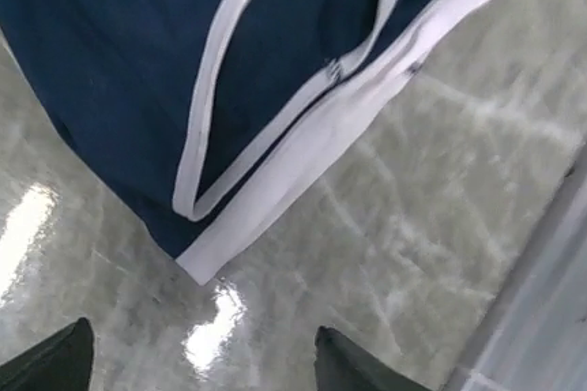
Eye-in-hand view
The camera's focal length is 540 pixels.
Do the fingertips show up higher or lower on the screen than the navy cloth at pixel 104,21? lower
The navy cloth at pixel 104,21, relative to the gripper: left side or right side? left
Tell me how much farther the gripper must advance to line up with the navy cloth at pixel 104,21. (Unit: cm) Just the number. 12.3
